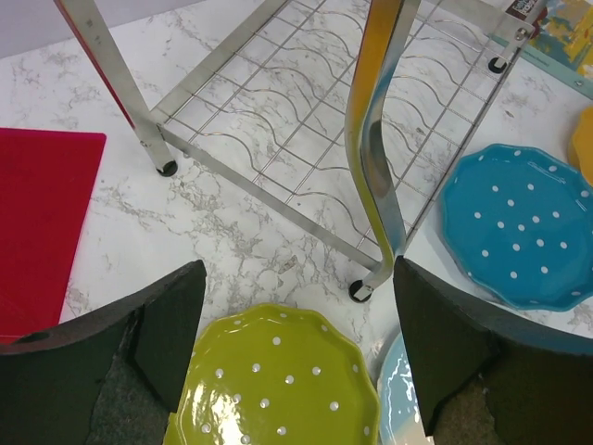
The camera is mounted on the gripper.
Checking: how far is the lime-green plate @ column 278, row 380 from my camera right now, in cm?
33.9
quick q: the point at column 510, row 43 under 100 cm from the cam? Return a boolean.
True
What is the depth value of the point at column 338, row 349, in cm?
34.6
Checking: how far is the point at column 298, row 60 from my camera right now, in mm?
486
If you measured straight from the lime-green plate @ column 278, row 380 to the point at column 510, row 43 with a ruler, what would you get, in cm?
50.6
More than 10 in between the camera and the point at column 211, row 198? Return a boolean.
True
